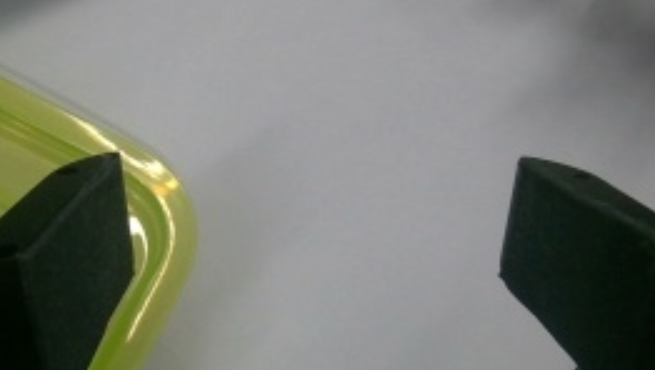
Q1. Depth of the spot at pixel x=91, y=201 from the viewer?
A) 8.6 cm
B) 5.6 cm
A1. A)

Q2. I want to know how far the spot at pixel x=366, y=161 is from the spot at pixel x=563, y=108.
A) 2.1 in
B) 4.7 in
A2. B)

